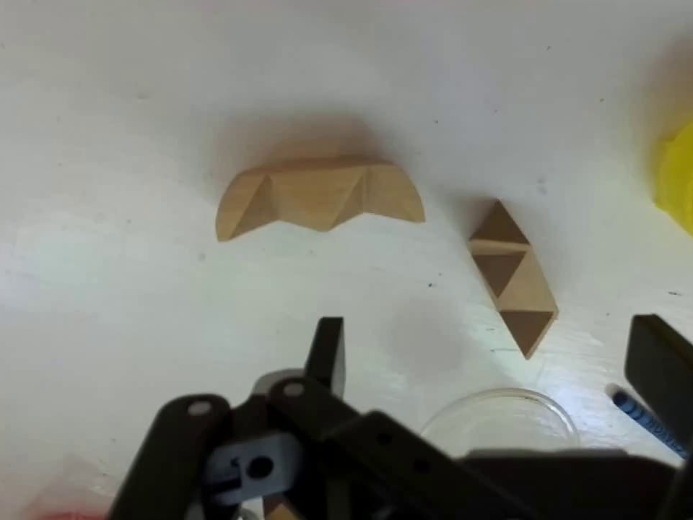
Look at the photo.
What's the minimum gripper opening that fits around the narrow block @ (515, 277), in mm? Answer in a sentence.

Edge to edge, the narrow block @ (515, 277) spans 21 mm.

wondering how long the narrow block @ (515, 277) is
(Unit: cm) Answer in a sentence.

Taking its longest dimension, the narrow block @ (515, 277) measures about 5 cm.

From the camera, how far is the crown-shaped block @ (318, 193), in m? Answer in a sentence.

The z-distance from the camera to the crown-shaped block @ (318, 193) is 0.18 m.

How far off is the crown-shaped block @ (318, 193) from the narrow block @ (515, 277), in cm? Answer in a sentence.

The straight-line distance between the narrow block @ (515, 277) and the crown-shaped block @ (318, 193) is 8 cm.

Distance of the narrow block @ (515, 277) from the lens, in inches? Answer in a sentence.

The depth of the narrow block @ (515, 277) is 8 in.

